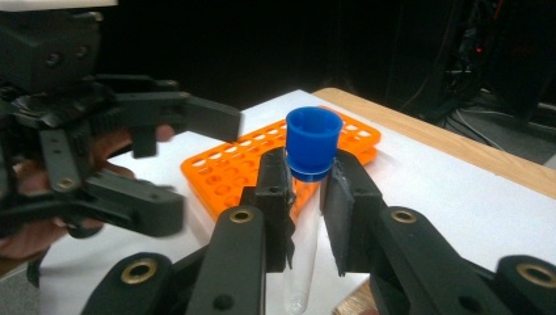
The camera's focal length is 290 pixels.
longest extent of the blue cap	2.0 centimetres
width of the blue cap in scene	1.2 centimetres
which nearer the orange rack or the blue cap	the blue cap
